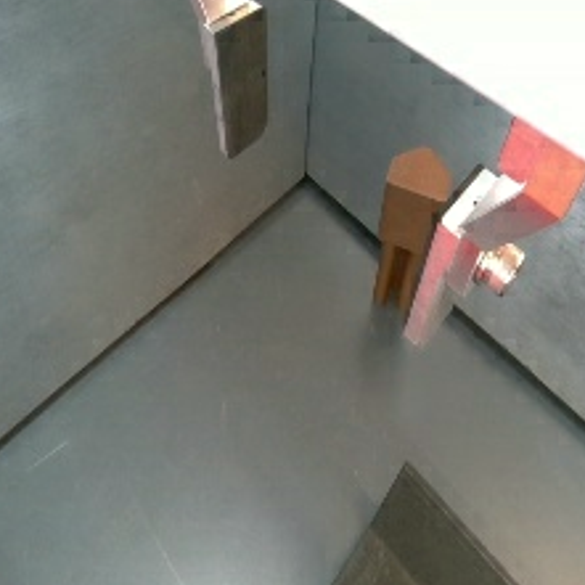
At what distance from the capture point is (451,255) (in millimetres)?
103

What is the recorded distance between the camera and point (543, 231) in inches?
11.95

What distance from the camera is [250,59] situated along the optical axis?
126 millimetres

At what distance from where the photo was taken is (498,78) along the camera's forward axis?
72mm

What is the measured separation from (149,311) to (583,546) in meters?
0.336

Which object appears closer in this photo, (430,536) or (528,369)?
(430,536)

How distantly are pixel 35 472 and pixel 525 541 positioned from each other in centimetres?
33.0

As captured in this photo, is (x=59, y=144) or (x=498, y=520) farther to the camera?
(x=59, y=144)

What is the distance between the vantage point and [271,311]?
0.347 metres

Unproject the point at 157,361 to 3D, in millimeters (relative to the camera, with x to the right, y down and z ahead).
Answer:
(-106, 41, 325)

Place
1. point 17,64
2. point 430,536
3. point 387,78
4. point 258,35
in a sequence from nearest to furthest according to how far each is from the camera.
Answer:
point 258,35 → point 430,536 → point 17,64 → point 387,78

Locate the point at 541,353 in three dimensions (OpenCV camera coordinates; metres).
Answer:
(0.184, 0.034, 0.301)

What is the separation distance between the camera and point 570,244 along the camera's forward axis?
0.968 feet

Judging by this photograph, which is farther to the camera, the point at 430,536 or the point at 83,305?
the point at 83,305

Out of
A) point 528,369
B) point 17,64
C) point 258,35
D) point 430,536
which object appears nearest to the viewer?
point 258,35

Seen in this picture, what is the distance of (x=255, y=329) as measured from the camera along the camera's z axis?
33.8 cm

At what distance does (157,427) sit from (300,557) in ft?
0.402

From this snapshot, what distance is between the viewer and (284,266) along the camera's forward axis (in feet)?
1.213

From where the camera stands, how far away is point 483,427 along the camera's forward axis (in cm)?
29.8

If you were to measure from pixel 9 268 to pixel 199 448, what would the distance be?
0.535ft

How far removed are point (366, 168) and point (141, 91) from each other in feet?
0.643

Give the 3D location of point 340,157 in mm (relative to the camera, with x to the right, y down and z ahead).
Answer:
(45, -95, 392)

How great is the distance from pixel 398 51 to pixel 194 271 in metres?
0.229
